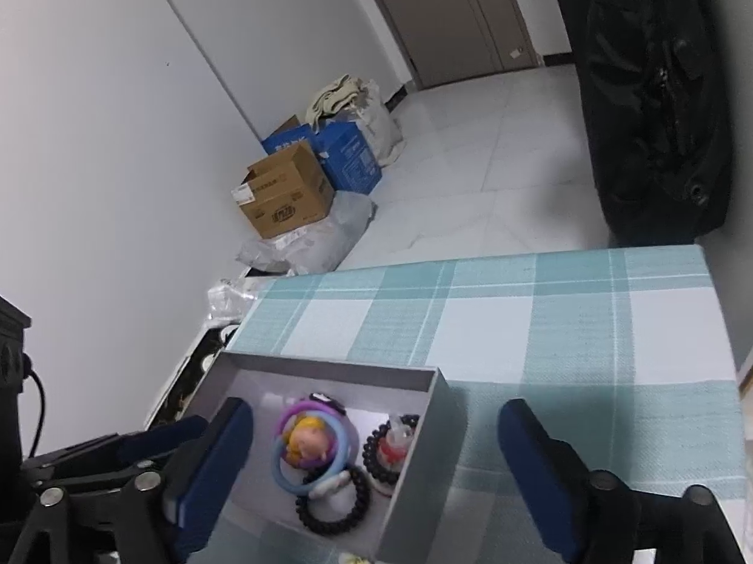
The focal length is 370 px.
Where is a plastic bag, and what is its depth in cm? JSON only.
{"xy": [318, 246], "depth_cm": 111.1}
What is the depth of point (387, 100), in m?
2.090
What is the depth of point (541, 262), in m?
0.278
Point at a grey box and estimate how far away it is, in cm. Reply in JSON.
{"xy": [396, 531], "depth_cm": 13.8}
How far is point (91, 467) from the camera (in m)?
0.143
